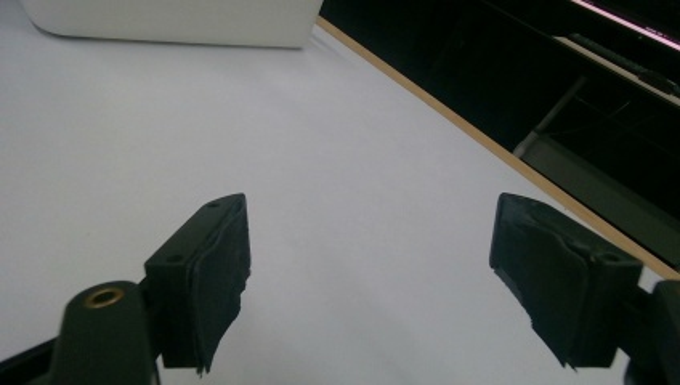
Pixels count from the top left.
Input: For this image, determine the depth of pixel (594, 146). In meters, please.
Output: 1.626m.
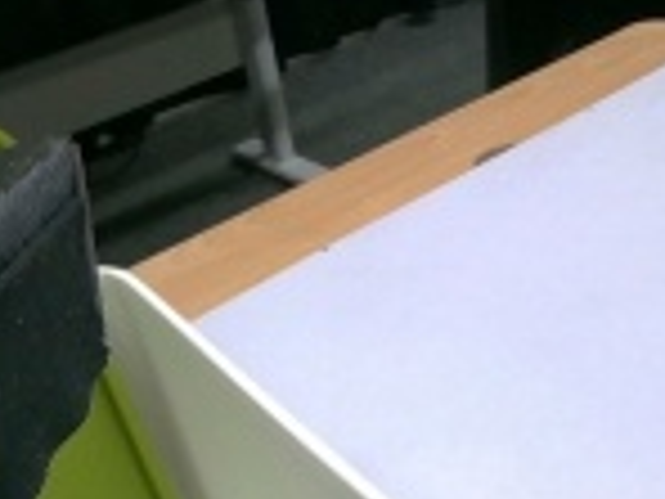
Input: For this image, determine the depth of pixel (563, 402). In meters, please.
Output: 0.350m.
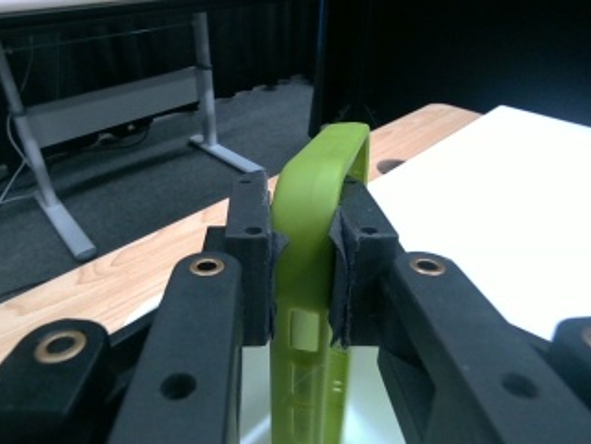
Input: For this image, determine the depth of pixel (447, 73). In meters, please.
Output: 1.265m.
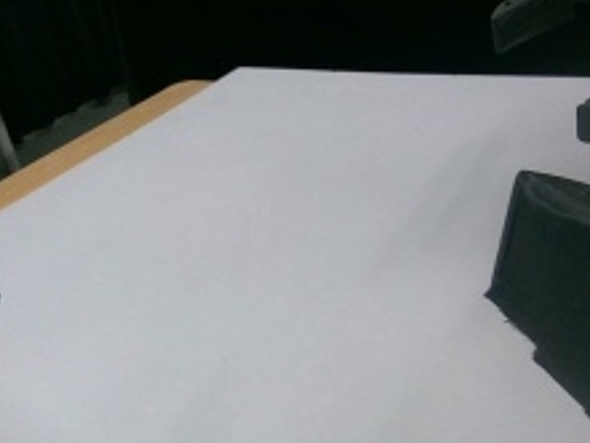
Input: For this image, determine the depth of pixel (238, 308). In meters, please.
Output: 0.322m.
